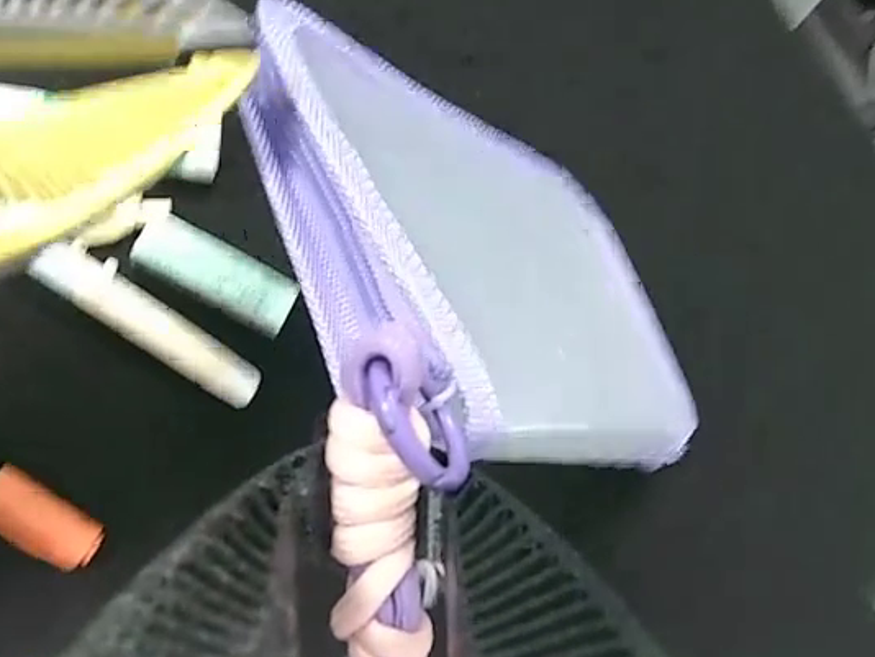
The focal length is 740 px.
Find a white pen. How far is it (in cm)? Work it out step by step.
Position in the image: (90, 282)
Endpoints: (132, 343), (160, 302)
Size in the image = √((160 − 132)² + (343 − 302)²) = 50 px
Real size ≈ 1.9 cm
Distance = focal length × real size / size in the image = 740 × 1.9 / 50 = 28.1 cm
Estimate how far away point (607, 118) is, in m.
0.347
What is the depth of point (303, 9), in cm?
30.9
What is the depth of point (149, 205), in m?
0.279
